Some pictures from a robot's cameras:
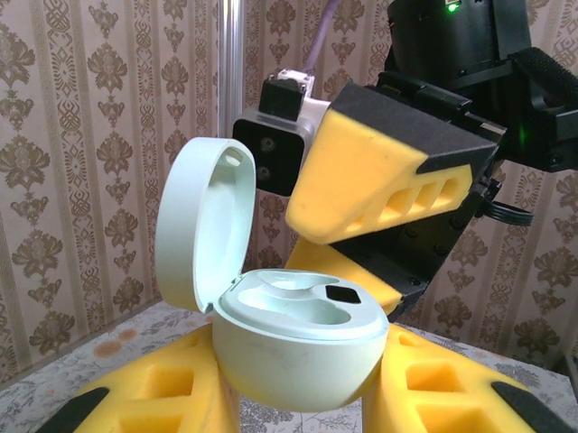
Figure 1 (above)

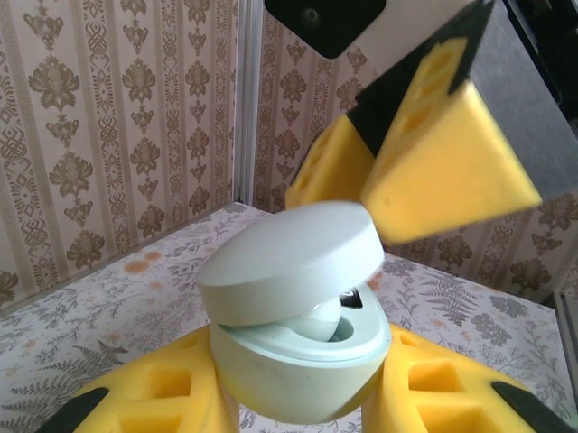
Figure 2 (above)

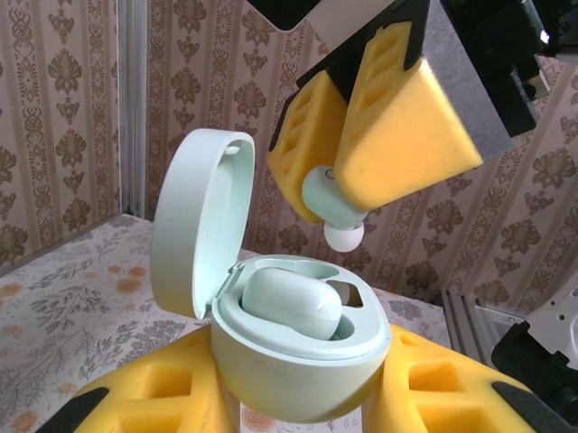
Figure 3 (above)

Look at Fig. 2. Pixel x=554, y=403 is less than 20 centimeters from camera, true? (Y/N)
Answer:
N.
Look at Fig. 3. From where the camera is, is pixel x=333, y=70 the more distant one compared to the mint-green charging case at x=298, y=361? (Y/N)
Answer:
Y.
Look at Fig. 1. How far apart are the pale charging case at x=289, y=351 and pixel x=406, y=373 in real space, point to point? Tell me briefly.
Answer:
Somewhere around 2.5 centimeters.
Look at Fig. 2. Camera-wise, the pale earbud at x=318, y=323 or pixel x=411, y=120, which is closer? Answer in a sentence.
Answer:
Pretty sure it's the pale earbud at x=318, y=323.
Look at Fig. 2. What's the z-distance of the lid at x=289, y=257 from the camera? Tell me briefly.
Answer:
6.2 centimeters, roughly.
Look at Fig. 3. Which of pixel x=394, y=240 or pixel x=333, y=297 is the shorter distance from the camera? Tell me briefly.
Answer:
Pixel x=333, y=297.
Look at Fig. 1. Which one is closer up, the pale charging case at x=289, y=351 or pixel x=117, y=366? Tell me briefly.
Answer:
Should be the pale charging case at x=289, y=351.
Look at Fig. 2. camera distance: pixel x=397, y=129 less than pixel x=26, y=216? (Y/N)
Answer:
Y.
